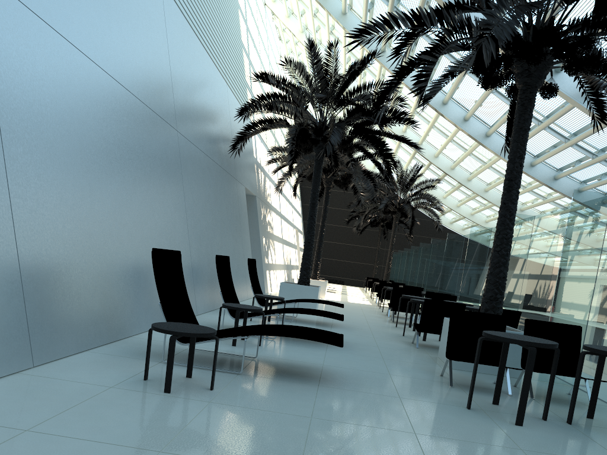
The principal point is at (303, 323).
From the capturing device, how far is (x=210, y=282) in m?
10.6

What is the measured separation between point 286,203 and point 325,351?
67.4ft

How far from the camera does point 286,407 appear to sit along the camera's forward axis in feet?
14.1

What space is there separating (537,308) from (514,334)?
421 cm

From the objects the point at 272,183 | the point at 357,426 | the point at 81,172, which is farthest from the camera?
the point at 272,183

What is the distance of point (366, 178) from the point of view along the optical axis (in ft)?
60.4

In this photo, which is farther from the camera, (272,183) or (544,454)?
(272,183)

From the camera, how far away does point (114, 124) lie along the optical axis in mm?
6528

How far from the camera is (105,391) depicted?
4054 mm

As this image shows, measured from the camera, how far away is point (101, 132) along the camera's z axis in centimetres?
613

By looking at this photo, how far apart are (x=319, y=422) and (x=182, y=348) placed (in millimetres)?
2778

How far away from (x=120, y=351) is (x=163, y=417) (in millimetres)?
2204

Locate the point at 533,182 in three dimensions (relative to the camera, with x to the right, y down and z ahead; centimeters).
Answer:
(940, -575, 2109)

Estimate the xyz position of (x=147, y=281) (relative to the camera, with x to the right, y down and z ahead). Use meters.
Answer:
(-2.17, -0.58, 7.21)

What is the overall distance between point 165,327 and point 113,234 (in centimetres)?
248

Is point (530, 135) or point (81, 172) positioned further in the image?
point (530, 135)

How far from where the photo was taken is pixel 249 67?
709 inches

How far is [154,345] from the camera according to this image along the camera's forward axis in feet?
20.2

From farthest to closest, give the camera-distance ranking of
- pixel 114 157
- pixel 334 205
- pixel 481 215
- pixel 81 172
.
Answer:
1. pixel 334 205
2. pixel 481 215
3. pixel 114 157
4. pixel 81 172

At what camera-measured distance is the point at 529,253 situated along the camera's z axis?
31.9ft

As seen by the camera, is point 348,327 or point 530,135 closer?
point 348,327

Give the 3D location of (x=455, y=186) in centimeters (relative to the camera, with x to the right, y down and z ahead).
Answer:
(809, -731, 2750)

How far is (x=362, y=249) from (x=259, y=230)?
21.2 m
